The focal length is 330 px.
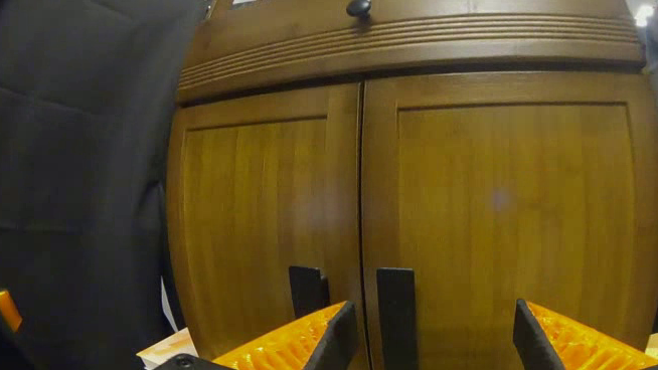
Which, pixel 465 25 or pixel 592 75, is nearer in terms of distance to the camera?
pixel 592 75

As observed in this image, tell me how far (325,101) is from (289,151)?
0.218 feet

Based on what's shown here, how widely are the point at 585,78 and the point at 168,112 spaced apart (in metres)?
1.140

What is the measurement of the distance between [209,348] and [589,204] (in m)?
0.499

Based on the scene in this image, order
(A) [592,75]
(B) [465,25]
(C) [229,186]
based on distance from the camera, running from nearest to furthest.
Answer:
1. (A) [592,75]
2. (B) [465,25]
3. (C) [229,186]

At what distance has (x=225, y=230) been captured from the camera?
0.360 meters

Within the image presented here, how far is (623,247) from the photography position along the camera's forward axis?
182 mm

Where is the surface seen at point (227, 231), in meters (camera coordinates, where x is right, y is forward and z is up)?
(-0.119, 0.359, -0.059)

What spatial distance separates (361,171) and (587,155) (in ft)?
0.655

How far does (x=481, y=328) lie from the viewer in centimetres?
23.8

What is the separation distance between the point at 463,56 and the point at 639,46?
0.186 metres

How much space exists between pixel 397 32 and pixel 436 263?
25.2 centimetres

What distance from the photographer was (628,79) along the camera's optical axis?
0.181 metres

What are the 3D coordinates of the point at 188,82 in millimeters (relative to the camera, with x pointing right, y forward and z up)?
(-206, 401, 149)

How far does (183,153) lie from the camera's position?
39.6 centimetres

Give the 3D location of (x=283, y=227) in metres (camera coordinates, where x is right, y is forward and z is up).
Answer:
(-0.048, 0.324, -0.048)

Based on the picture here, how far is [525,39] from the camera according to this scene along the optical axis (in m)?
0.227

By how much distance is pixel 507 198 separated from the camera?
0.760 ft

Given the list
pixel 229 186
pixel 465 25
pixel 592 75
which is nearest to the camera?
pixel 592 75

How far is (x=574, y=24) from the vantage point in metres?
0.206

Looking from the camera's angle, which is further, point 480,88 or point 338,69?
point 338,69

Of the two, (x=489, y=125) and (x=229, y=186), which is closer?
(x=489, y=125)

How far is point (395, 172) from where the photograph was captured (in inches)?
10.85
